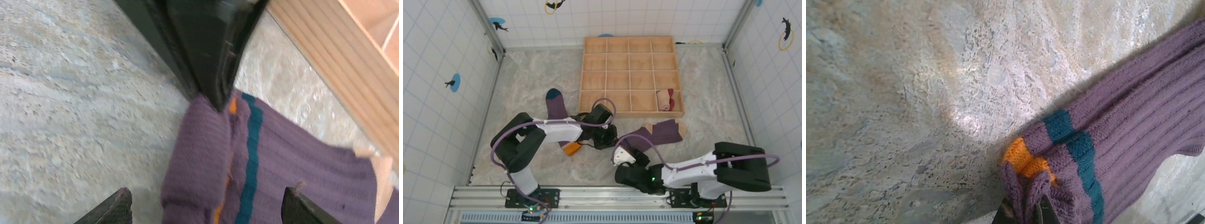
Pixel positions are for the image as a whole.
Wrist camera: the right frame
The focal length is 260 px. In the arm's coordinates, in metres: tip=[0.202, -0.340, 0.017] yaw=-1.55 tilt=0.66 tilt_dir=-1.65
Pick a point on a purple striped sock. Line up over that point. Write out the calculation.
Purple striped sock: pixel (1142, 130)
Going straight down, the gripper lands at: (1010, 195)
Offset right in the picture ~ 0.071 m
Offset up in the picture ~ 0.006 m
Picture right, in the arm's axes = (cos(yaw), sin(yaw)) = (cos(-1.55), sin(-1.55)) = (0.021, -1.000)
Picture up, in the arm's axes = (-sin(yaw), cos(yaw)) = (1.000, 0.021)
Move = offset right * picture right + offset up * picture up = 0.071 * (0.021, -1.000) + 0.006 * (1.000, 0.021) = (0.007, -0.071) m
New position = tip + move = (0.202, -0.340) + (0.007, -0.071) = (0.209, -0.411) m
Length of the move = sqrt(0.007**2 + (-0.071)**2) = 0.071 m
Lined up before moving (within 0.02 m)? 0.071 >= 0.02, so no
